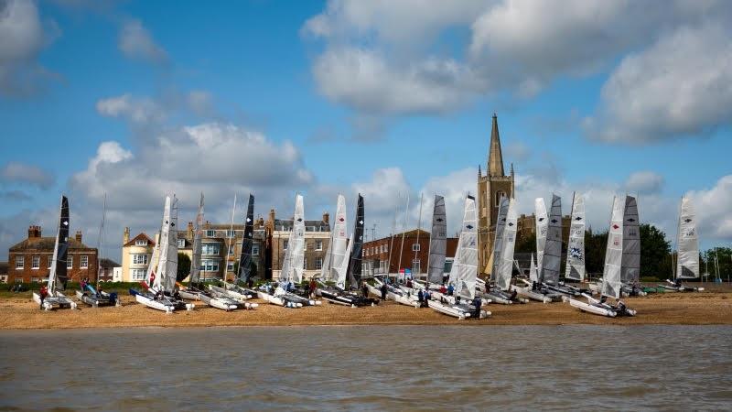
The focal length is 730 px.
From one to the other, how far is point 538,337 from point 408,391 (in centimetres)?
1628

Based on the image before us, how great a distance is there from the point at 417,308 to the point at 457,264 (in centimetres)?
654

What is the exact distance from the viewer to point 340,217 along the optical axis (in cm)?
5797

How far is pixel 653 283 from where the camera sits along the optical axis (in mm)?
71312

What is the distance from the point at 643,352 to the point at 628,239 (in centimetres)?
3027

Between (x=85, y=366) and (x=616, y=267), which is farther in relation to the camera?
(x=616, y=267)

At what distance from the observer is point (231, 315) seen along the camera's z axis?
44781 millimetres

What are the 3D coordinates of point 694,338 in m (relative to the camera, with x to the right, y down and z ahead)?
(14.98, 6.04, 33.19)

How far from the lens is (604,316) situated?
44.1m

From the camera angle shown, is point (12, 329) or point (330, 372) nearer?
point (330, 372)

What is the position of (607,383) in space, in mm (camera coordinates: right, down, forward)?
(6909, 5074, 20828)

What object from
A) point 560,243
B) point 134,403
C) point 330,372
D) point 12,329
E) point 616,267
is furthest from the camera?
point 560,243

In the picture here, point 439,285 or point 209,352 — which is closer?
point 209,352

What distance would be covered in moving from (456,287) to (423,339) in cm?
1595

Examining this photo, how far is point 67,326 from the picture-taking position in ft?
134

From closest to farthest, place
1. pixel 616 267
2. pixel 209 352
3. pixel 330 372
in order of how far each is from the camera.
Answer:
1. pixel 330 372
2. pixel 209 352
3. pixel 616 267

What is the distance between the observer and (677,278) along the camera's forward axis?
63.8 meters

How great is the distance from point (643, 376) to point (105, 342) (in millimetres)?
22674

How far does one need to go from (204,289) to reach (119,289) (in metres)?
13.7

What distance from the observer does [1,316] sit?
1722 inches

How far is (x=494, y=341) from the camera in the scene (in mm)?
32188

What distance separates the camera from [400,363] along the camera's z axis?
24891 millimetres

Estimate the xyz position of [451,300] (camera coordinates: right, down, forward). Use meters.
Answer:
(5.48, 6.06, 46.53)
